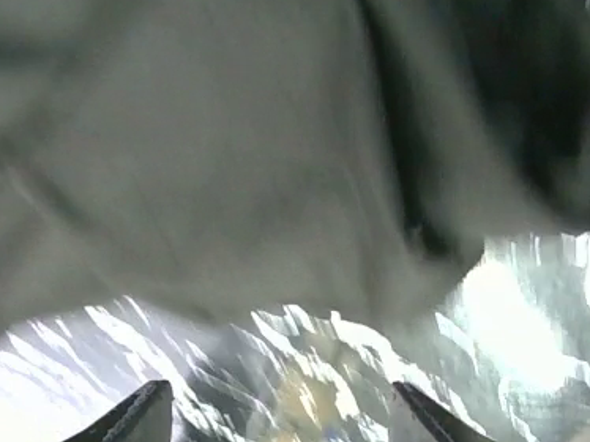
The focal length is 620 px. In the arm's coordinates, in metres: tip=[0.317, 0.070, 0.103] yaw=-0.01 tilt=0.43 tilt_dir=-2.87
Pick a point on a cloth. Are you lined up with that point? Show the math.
Cloth: at (216, 123)
Going straight down, the gripper lands at: (374, 189)
Offset right in the image ≈ -0.056 m
Offset up in the image ≈ 0.001 m
Image right, in the arm's axes = (cos(yaw), sin(yaw)) = (cos(-0.01), sin(-0.01)) = (1.000, -0.010)
Image up, in the arm's axes = (-sin(yaw), cos(yaw)) = (0.010, 1.000)
Move = offset right * image right + offset up * image up = -0.056 * (1.000, -0.010) + 0.001 * (0.010, 1.000) = (-0.056, 0.002) m
Target = tip + move = (0.317, 0.070) + (-0.056, 0.002) = (0.261, 0.072) m
Length of the move = sqrt((-0.056)^2 + 0.002^2) = 0.056 m
Lined up (within 0.02 m)? 0.056 >= 0.02, so no
